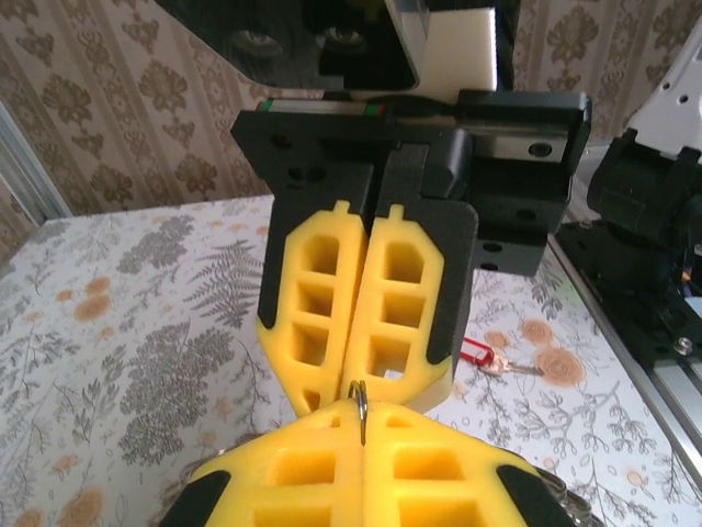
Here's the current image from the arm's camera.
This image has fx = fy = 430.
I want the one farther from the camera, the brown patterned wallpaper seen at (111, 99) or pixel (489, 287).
The farther one is the brown patterned wallpaper seen at (111, 99).

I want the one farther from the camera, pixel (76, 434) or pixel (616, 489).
The farther one is pixel (76, 434).

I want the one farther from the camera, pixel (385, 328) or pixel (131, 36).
The farther one is pixel (131, 36).

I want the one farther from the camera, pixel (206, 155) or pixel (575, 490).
The farther one is pixel (206, 155).

